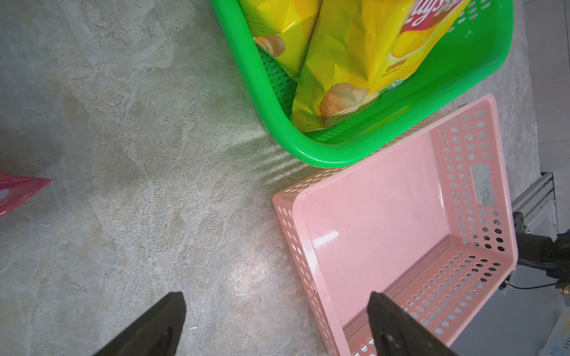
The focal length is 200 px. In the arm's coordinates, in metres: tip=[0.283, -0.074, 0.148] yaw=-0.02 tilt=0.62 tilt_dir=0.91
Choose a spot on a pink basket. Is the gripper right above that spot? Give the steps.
Pink basket: pixel (398, 224)
Spot straight below the gripper: (230, 235)
Gap right in the image ~ 0.264 m
Gap up in the image ~ -0.008 m (measured in the arm's xy plane; from this camera angle, the point appears above the landing spot)
Image right, in the arm's axes = (cos(yaw), sin(yaw)) = (cos(-0.02), sin(-0.02)) = (1.000, -0.020)
Image up, in the arm's axes = (-sin(yaw), cos(yaw)) = (0.020, 1.000)
Move = gap right * image right + gap up * image up = 0.264 * (1.000, -0.020) + (-0.008) * (0.020, 1.000) = (0.264, -0.013) m
New position = tip + move = (0.283, -0.074) + (0.264, -0.013) = (0.547, -0.087) m
Length of the move = sqrt(0.264**2 + (-0.013)**2) = 0.264 m
Lined up (within 0.02 m)? 0.264 >= 0.02, so no
